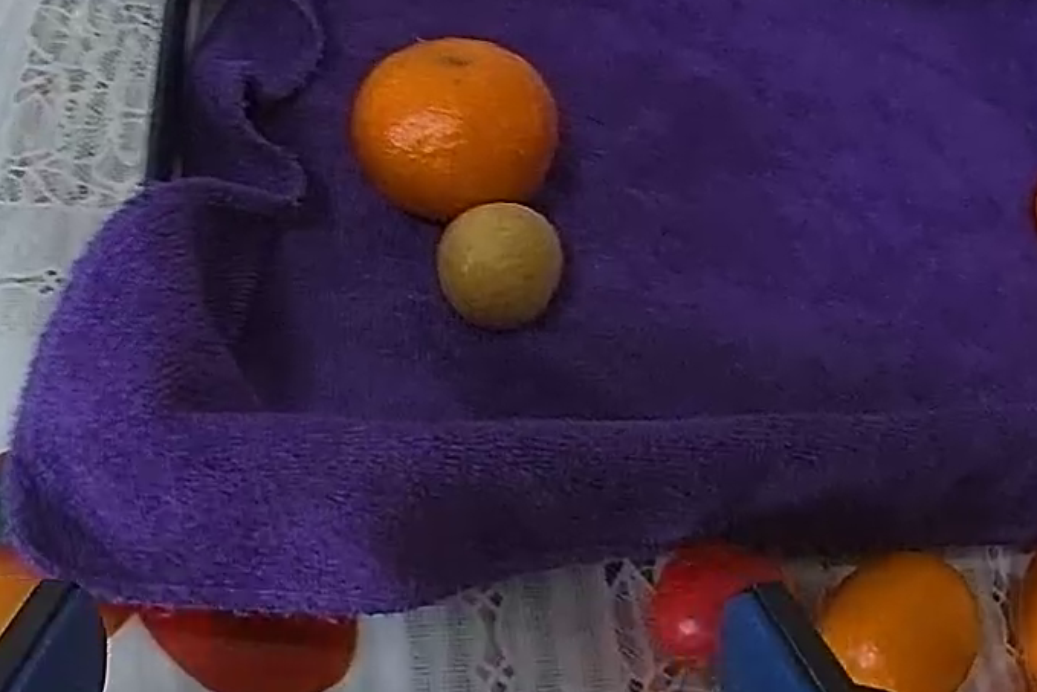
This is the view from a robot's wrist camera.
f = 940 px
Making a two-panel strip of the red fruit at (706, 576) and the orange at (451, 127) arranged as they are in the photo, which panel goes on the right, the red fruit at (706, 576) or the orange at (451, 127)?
the red fruit
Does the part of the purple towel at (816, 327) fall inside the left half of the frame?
no
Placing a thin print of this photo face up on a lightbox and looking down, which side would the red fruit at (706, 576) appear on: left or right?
right
